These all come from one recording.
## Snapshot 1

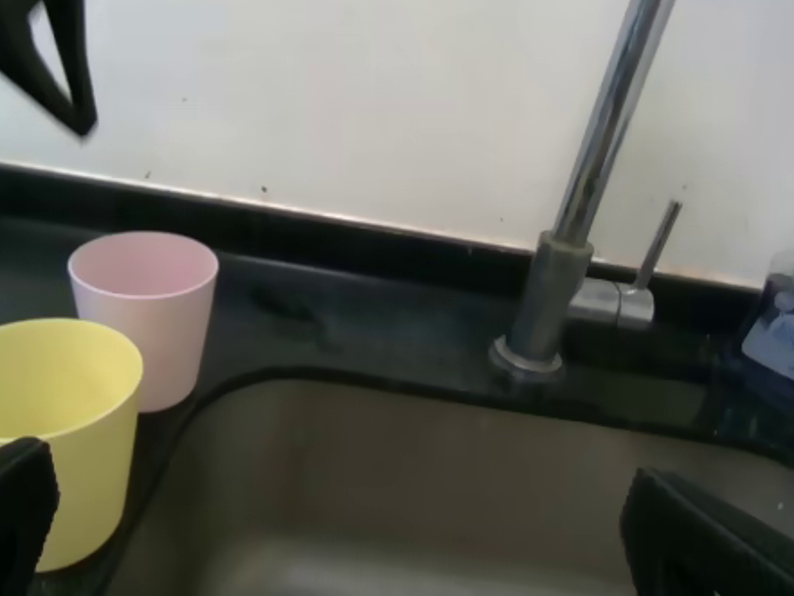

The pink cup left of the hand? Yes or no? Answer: yes
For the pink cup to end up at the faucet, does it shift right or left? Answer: right
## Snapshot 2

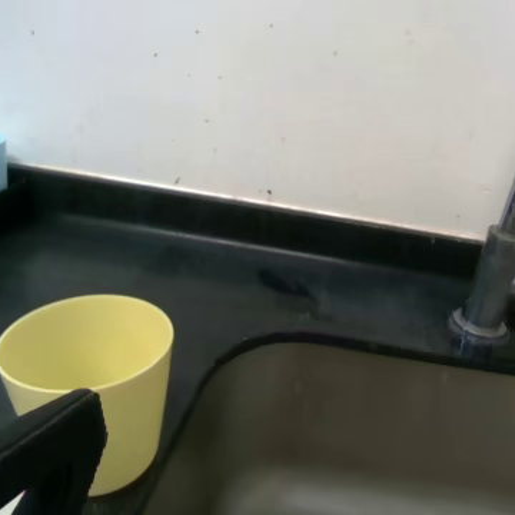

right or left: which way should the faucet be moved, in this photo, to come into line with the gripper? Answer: left
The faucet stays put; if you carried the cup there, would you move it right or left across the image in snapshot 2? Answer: right
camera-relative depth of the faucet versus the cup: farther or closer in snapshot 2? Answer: farther
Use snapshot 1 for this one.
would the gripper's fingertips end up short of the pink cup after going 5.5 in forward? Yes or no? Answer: yes
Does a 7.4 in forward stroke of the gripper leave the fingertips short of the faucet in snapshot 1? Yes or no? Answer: yes
